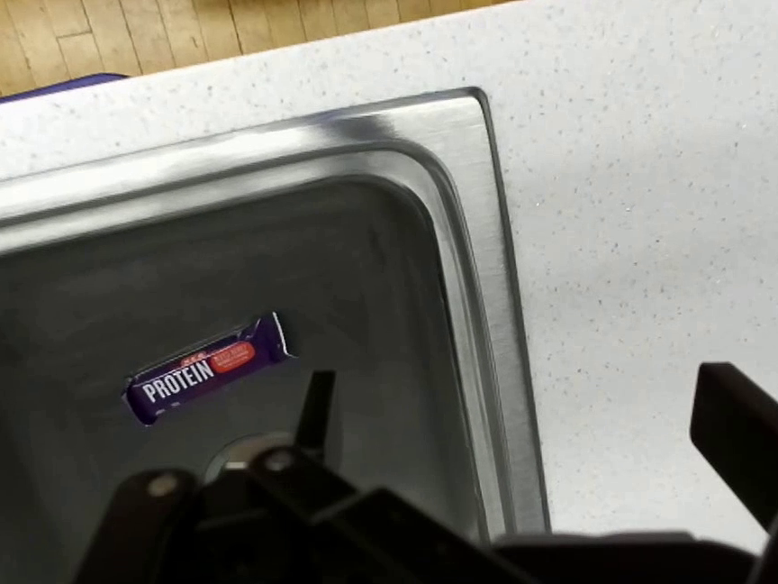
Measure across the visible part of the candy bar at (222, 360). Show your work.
Actual size ~ 14.5 cm
Edge pixels: (128, 406), (283, 332)
Apparent size = sqrt((283 - 128)**2 + (406 - 332)**2) = 172 px
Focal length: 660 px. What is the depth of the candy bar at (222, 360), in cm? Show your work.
Distance = focal length * actual size / apparent size = 660 * 14.5 / 172 = 55.6 cm
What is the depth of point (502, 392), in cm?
49.2
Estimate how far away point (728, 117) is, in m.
0.44
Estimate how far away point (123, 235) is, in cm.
49.6
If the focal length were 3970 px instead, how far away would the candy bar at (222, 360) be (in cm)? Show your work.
Distance = focal length * actual size / apparent size = 3970 * 14.5 / 172 = 334.7 cm
